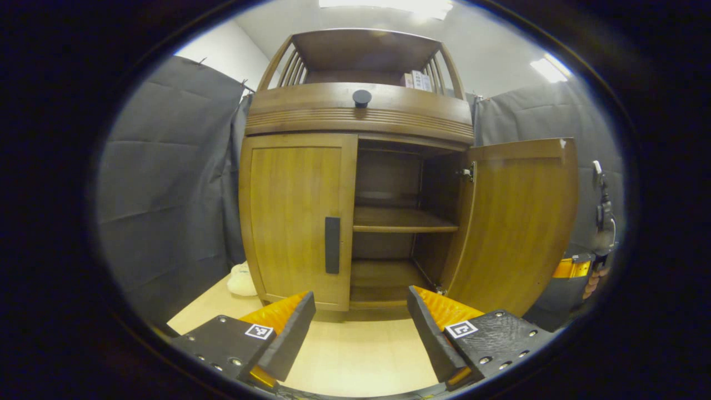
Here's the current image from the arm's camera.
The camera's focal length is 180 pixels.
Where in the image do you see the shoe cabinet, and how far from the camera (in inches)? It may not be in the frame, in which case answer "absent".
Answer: (358,114), 13.7 inches
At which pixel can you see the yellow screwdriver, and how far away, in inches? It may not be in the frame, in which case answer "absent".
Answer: absent
